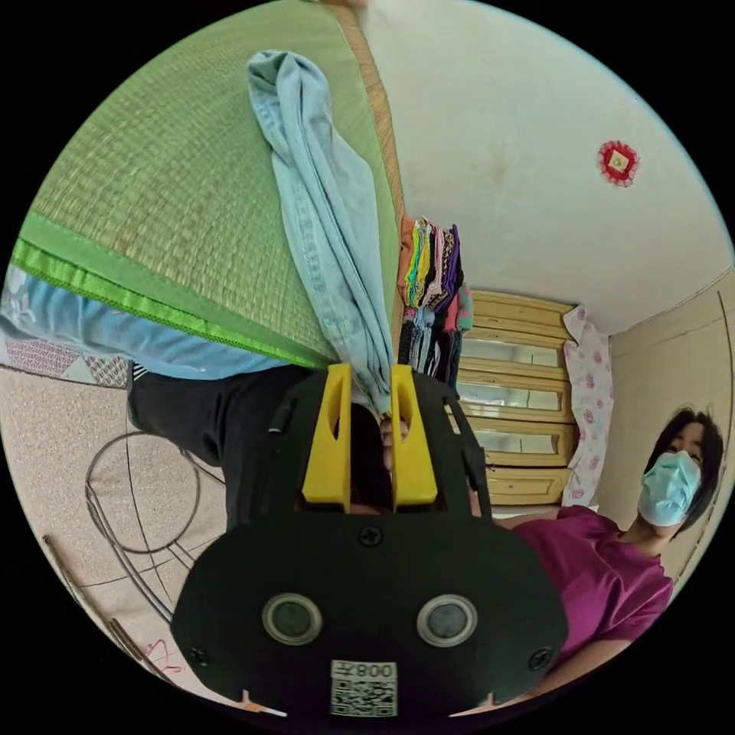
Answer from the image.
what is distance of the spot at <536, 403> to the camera ~231.3 centimeters.
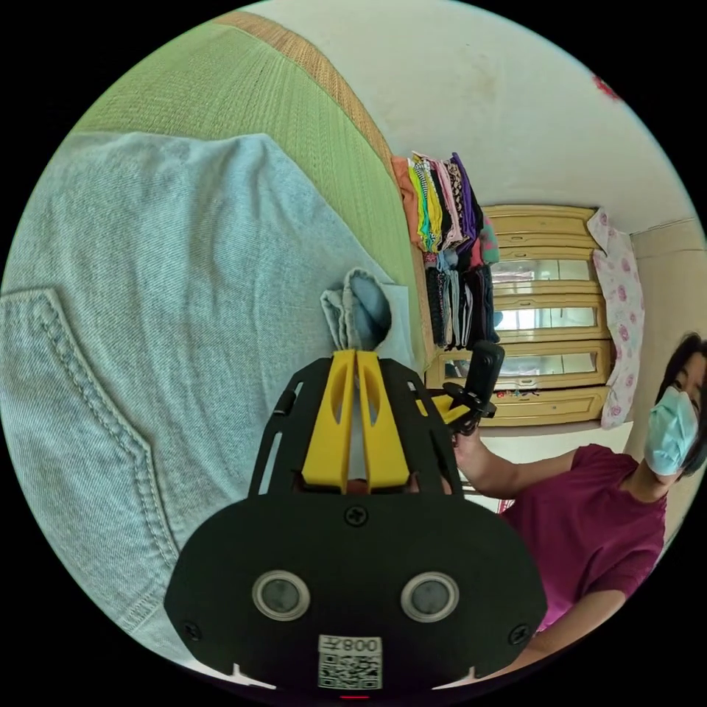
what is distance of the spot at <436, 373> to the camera ~231.3 centimeters.
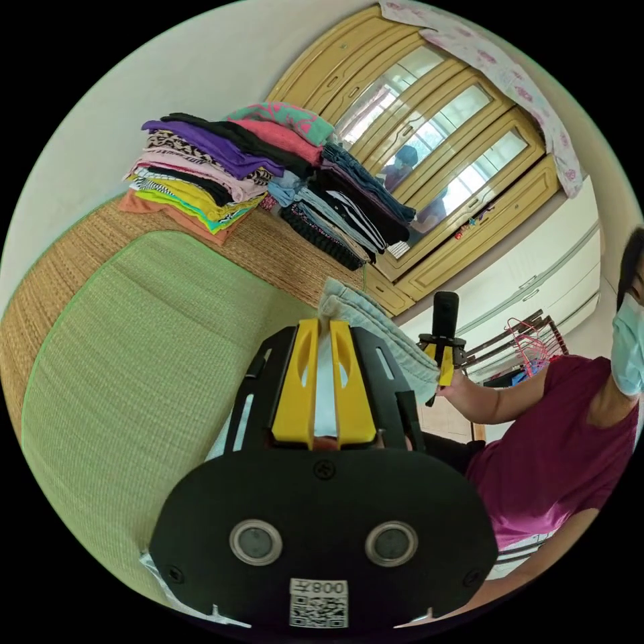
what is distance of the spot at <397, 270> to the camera ~194.9 centimeters.
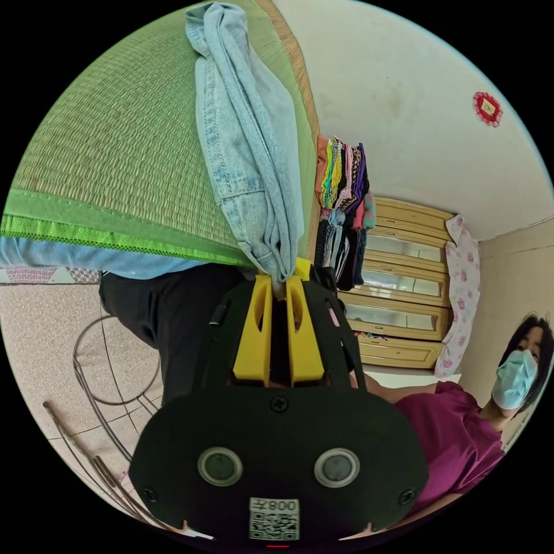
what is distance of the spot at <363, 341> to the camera ~228.0 centimeters.
